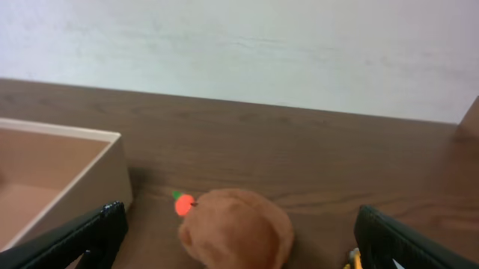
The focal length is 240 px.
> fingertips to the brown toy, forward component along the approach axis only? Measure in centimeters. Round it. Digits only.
7
